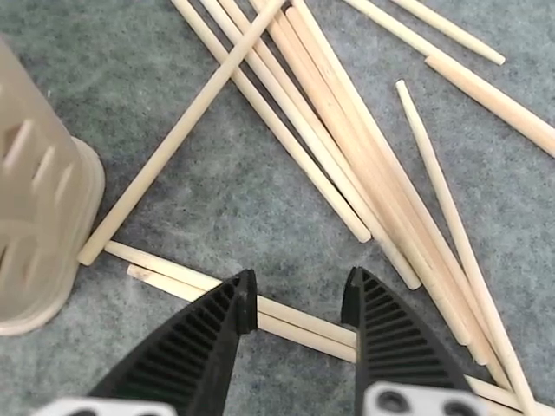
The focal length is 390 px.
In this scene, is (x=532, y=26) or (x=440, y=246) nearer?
(x=440, y=246)

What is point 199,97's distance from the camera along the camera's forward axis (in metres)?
0.16

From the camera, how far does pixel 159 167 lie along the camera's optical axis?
154mm

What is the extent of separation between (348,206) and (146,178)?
82mm

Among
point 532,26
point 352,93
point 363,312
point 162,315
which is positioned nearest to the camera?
point 363,312

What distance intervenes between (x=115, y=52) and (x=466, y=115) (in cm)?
16.5

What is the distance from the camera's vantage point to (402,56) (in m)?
0.19

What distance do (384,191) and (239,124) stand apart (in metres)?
0.07

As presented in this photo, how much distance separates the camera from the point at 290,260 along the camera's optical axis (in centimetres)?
15.9

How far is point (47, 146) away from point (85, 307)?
63 mm

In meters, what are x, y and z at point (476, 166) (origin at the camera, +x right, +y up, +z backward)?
(0.090, 0.020, -0.187)

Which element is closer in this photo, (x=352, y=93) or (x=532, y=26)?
(x=352, y=93)

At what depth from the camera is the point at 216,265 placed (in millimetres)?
153

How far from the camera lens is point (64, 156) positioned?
0.12 m

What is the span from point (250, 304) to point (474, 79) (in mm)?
158

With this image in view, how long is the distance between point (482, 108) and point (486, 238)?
0.07 meters

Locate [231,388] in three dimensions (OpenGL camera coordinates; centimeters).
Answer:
(-2.1, -6.6, -14.4)

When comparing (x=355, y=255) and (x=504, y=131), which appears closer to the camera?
(x=355, y=255)

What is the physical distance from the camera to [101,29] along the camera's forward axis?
0.554 feet

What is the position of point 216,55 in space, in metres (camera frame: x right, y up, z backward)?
(-0.031, 0.067, -0.172)

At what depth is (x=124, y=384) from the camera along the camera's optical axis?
0.264 ft

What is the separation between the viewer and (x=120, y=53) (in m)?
0.17

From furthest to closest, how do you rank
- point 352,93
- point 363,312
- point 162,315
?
point 352,93, point 162,315, point 363,312
